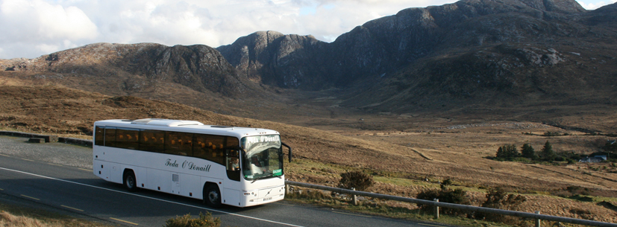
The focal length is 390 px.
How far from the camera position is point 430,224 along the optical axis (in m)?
12.9

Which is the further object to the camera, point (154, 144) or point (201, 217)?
point (154, 144)

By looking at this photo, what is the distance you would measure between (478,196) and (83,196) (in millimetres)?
19822

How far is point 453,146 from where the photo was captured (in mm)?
55553

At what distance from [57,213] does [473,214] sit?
47.6 feet

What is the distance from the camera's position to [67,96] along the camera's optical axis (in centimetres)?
5862

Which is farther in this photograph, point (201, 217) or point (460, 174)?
point (460, 174)

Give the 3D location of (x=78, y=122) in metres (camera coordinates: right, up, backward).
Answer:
(-25.19, -0.99, -43.23)

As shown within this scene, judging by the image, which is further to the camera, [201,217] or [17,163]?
[17,163]

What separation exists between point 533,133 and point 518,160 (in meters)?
27.2

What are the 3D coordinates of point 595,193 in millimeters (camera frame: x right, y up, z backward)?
(20388, -5721, -27666)

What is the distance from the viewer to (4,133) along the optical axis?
32.9 metres

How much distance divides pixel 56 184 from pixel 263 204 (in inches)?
368

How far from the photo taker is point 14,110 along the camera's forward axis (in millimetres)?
48946

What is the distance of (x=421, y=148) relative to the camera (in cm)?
5216

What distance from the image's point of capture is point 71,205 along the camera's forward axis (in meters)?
14.2

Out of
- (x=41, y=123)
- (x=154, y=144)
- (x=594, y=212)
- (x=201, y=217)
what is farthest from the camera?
(x=41, y=123)

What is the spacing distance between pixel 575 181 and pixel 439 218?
2804cm

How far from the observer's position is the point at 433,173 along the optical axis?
1339 inches

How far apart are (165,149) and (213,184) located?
2.64 meters

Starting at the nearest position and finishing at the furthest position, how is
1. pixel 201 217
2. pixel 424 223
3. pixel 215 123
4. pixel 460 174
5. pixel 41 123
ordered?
1. pixel 201 217
2. pixel 424 223
3. pixel 460 174
4. pixel 41 123
5. pixel 215 123

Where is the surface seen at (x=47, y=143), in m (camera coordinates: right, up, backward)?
(-19.30, -2.21, -29.18)

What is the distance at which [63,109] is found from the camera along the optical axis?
49.5 m
